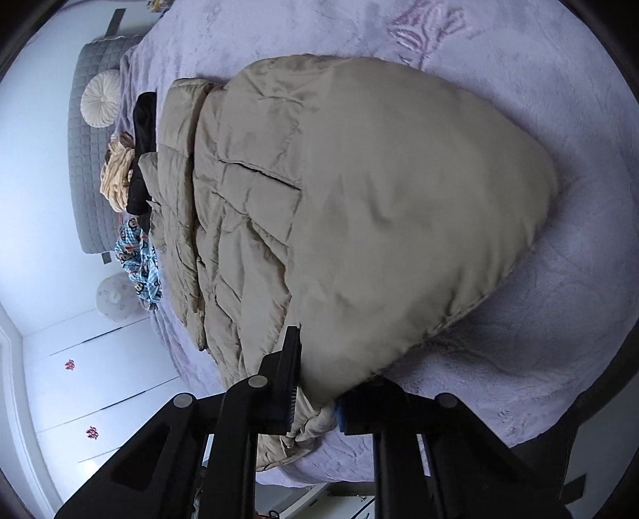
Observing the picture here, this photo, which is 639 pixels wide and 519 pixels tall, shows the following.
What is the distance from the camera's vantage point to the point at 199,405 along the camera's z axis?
0.225 feet

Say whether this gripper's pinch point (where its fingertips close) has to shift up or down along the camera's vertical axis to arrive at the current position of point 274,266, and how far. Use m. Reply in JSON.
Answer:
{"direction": "up", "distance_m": 0.042}

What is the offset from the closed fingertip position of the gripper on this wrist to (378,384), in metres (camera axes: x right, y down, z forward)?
(0.022, 0.002, -0.052)

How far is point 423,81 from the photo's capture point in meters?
0.063

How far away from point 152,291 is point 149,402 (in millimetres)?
1468

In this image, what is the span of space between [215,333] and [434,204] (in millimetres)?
308

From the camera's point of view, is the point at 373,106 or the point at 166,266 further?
the point at 166,266

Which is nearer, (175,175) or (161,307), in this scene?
(175,175)

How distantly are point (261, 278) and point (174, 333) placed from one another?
0.998m

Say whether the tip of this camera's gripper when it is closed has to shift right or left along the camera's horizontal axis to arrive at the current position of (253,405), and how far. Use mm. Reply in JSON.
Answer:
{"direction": "left", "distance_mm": 19}

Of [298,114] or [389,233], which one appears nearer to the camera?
[389,233]

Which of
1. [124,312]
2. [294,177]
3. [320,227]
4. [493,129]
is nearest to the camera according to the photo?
[493,129]

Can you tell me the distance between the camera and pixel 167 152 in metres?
0.293

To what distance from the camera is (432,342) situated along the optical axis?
0.109 metres

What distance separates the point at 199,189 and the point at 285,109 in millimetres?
164

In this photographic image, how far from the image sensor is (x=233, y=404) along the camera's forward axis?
0.065 metres

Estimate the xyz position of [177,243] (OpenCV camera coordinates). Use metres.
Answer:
(-0.204, -0.046, 0.332)

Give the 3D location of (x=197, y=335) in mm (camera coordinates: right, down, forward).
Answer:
(-240, 129, 462)

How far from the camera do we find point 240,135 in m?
0.162

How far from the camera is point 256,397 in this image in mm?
70

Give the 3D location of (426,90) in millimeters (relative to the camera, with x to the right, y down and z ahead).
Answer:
(40, -65, 62)

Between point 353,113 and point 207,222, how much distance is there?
0.230 meters

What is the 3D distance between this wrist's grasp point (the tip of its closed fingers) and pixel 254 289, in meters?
0.074

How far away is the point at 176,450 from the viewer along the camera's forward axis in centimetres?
4.5

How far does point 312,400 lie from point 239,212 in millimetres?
145

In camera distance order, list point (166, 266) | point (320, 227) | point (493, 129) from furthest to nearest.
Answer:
point (166, 266)
point (320, 227)
point (493, 129)

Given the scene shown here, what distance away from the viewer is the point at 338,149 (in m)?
0.091
